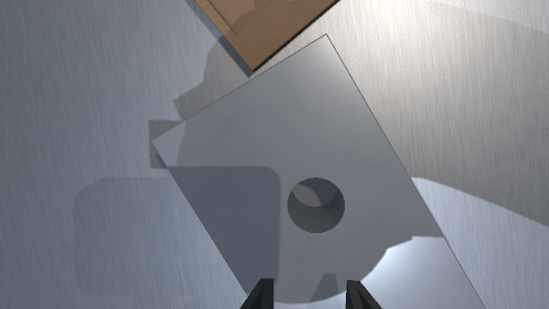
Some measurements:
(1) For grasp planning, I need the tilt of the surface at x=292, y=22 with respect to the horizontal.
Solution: ~0°.
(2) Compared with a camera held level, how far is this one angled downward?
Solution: ~79°.
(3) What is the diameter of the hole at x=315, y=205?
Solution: ~1 inch.
